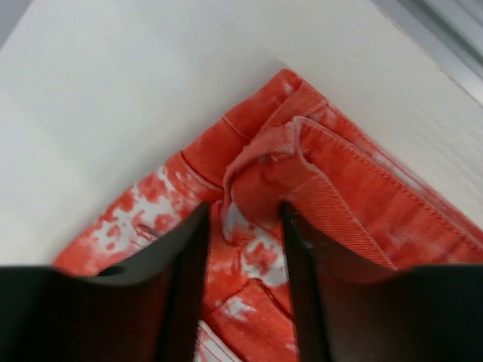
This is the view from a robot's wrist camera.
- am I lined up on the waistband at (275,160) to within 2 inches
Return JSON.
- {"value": true}
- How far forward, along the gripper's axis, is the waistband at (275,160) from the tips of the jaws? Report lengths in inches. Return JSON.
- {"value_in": 0.4}
